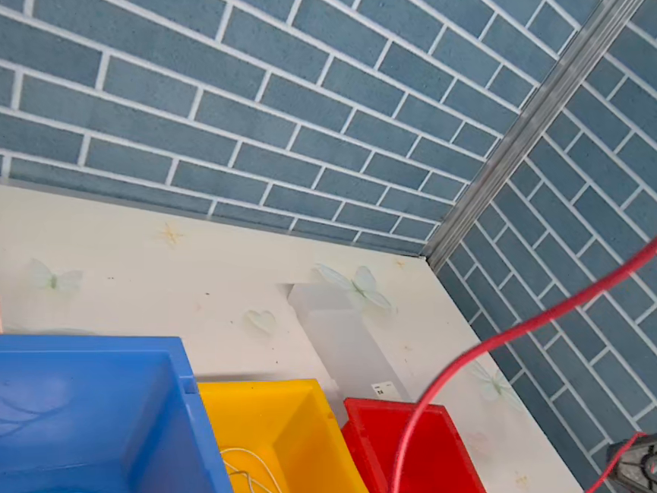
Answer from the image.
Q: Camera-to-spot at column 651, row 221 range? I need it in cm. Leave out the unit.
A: 64.4
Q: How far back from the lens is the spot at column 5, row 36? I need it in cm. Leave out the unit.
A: 48.0
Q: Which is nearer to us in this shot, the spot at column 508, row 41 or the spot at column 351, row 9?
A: spot at column 351, row 9
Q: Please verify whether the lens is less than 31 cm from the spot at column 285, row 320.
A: No
